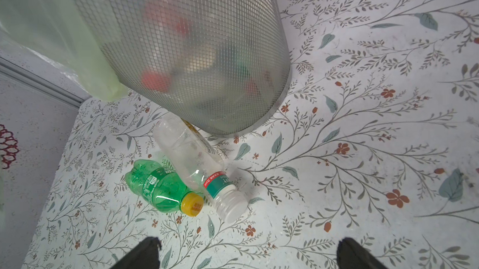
- To extend this photo's scene beyond the red label near (217, 174), continuing away from the gripper, should I add canvas on the right or left edge?
(A) right
(B) left
- (B)
- Relative to the green plastic bottle near (154, 181), is a rightward gripper move in the camera view a move toward or away from it?
(A) away from
(B) toward
- (A)
